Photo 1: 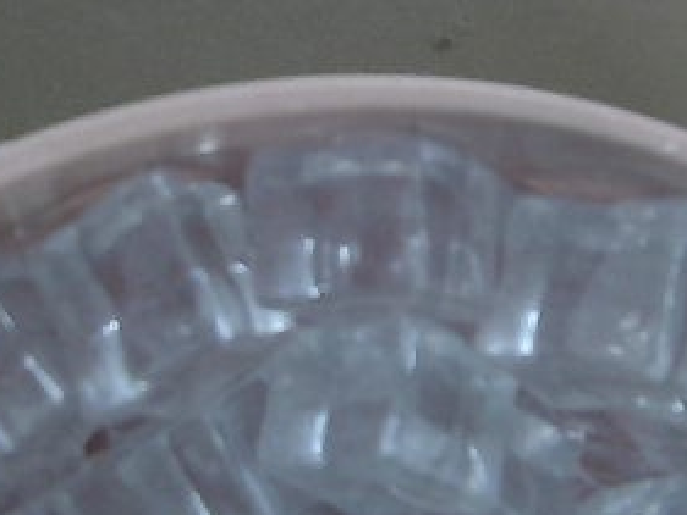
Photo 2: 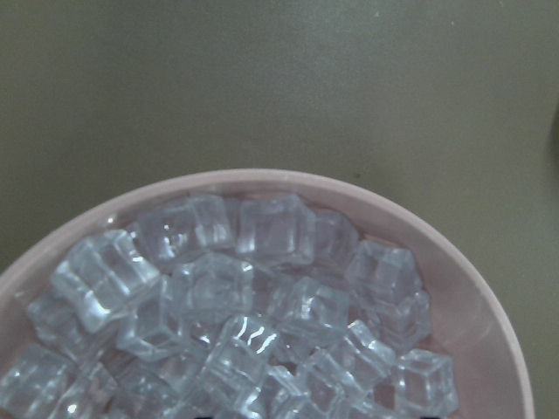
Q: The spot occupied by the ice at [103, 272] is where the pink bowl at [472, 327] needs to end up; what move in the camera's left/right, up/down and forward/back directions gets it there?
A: left: 15.0 cm, up: 3.2 cm, back: 4.2 cm
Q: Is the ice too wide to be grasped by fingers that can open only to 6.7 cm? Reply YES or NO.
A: NO
